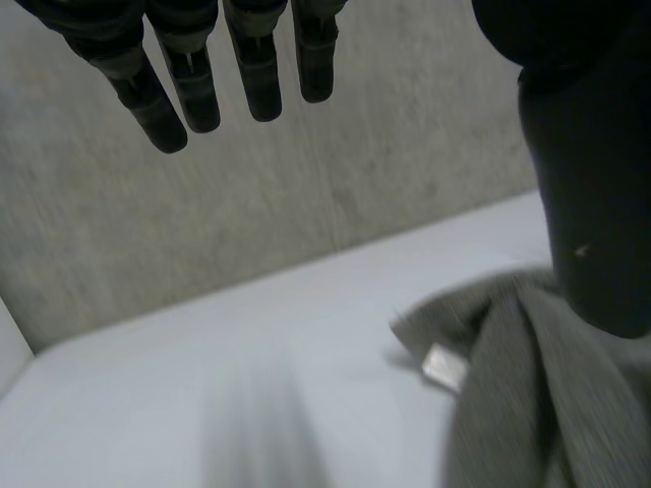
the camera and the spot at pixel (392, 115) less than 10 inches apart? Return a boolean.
False
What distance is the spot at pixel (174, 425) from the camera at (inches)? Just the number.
16.6
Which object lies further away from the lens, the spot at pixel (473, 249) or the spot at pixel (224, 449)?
spot at pixel (473, 249)
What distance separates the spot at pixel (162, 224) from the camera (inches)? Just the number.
27.0
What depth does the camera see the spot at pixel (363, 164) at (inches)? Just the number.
29.7
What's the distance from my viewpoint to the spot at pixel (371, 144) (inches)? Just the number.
29.4
